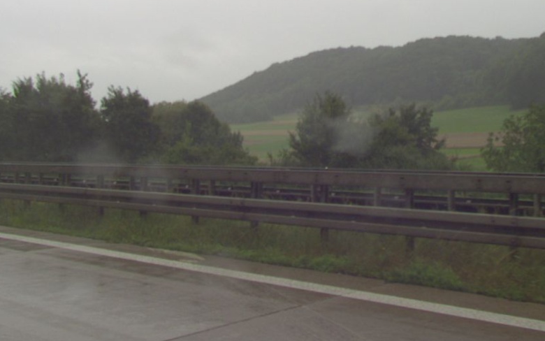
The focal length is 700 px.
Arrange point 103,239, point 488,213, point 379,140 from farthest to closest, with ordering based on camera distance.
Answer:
1. point 379,140
2. point 103,239
3. point 488,213

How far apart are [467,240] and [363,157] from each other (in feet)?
99.9

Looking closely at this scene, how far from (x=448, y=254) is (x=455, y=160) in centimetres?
2795

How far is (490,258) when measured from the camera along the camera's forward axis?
25.6 ft

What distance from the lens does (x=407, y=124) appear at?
69.7 meters

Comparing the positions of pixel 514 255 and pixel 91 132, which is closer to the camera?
pixel 514 255

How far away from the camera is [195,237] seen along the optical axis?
1083 cm

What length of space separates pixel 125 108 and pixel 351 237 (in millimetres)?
46743

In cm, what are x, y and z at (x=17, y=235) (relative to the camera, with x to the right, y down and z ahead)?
(-473, 117, 1308)

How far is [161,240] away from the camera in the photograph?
11050 millimetres

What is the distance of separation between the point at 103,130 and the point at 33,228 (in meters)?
42.5

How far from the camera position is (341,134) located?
40.4 meters

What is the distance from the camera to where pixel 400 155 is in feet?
122

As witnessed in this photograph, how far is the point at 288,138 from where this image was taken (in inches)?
1649

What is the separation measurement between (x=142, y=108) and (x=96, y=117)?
4.38 meters

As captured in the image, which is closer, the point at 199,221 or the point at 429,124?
the point at 199,221

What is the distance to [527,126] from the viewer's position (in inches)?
2417

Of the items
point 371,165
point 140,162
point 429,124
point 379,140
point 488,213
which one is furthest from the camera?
point 429,124

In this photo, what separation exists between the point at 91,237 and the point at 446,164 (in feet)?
85.6

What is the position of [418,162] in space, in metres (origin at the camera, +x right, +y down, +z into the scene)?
(7.94, -0.45, 37.70)

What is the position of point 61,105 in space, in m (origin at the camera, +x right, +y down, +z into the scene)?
(-17.56, -5.25, 58.12)

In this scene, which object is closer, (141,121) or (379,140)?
(379,140)

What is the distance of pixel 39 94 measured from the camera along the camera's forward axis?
60.6 meters
